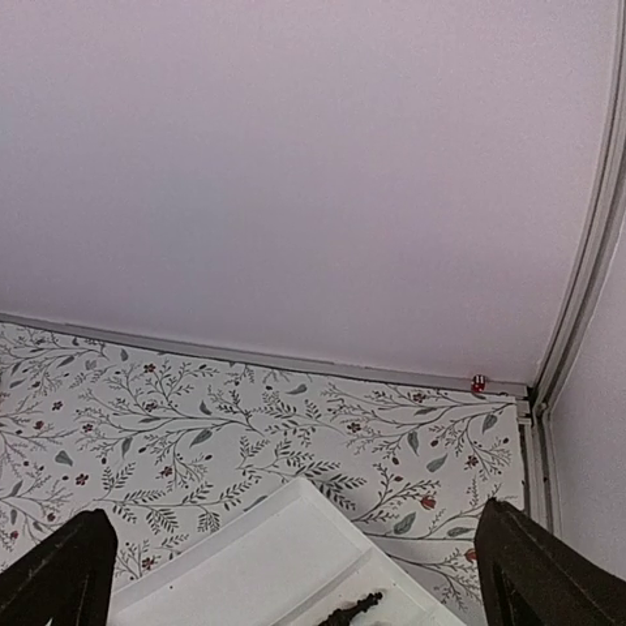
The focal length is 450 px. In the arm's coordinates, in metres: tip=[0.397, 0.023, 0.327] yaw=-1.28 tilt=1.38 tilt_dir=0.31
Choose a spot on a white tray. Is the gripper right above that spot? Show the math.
White tray: pixel (290, 561)
Going straight down, the gripper lands: below the picture
Error right in the picture: about -0.024 m
Error up in the picture: about 0.118 m
Picture right, in the arm's axes = (cos(yaw), sin(yaw)) = (cos(-1.28), sin(-1.28)) = (0.287, -0.958)
Picture up, in the arm's axes = (-sin(yaw), cos(yaw)) = (0.958, 0.287)
Move = error right * picture right + error up * picture up = -0.024 * (0.287, -0.958) + 0.118 * (0.958, 0.287) = (0.106, 0.057) m
New position = tip + move = (0.397, 0.023) + (0.106, 0.057) = (0.503, 0.080) m
Length of the move = sqrt(0.106^2 + 0.057^2) = 0.120 m
Lined up (within 0.02 m)? 0.120 >= 0.02, so no
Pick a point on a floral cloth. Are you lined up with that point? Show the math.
Floral cloth: pixel (171, 442)
Going straight down, the gripper lands: below the picture
Error right in the picture: about -0.165 m
Error up in the picture: about 0.266 m
Picture right, in the arm's axes = (cos(yaw), sin(yaw)) = (cos(-1.28), sin(-1.28)) = (0.287, -0.958)
Picture up, in the arm's axes = (-sin(yaw), cos(yaw)) = (0.958, 0.287)
Move = error right * picture right + error up * picture up = -0.165 * (0.287, -0.958) + 0.266 * (0.958, 0.287) = (0.207, 0.234) m
New position = tip + move = (0.397, 0.023) + (0.207, 0.234) = (0.604, 0.257) m
Length of the move = sqrt(0.207^2 + 0.234^2) = 0.312 m
Lined up (within 0.02 m)? 0.312 >= 0.02, so no
